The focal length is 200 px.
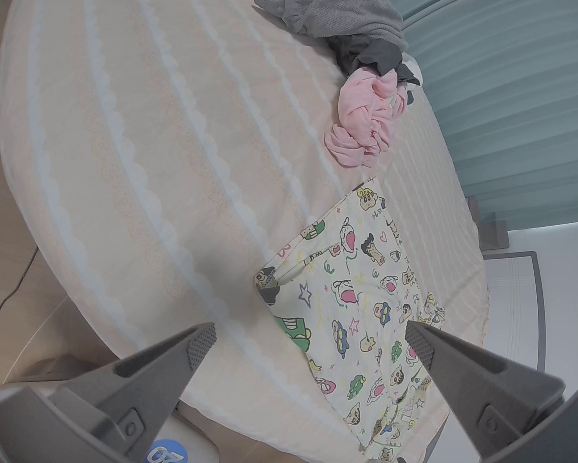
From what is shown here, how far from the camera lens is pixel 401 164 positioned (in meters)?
0.46

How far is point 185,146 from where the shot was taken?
182 mm

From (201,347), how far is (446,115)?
1.65m

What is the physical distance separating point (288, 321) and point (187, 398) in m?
0.14

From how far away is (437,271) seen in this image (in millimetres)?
532

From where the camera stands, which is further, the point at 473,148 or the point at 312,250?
the point at 473,148

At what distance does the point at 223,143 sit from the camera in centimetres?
20.6

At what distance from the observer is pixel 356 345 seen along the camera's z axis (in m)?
0.27

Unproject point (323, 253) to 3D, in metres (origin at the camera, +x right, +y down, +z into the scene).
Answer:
(0.045, 0.029, 0.261)

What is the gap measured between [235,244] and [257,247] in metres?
0.02

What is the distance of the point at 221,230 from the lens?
0.20 metres

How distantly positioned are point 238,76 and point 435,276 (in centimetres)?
68.0

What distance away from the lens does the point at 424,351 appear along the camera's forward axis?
0.222 feet

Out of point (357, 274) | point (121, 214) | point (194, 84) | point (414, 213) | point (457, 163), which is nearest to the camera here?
point (121, 214)

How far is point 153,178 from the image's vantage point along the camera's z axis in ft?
0.54

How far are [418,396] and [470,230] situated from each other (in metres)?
0.98

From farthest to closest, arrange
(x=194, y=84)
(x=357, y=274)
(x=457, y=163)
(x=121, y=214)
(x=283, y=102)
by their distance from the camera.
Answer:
(x=457, y=163), (x=357, y=274), (x=283, y=102), (x=194, y=84), (x=121, y=214)

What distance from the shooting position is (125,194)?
5.90 inches

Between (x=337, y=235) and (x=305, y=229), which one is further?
(x=337, y=235)

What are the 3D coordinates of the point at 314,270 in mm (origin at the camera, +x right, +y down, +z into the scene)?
(31, 47, 240)

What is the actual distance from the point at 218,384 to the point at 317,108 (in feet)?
1.30

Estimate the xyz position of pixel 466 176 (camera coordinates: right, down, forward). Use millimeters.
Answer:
(1333, -415, 1165)
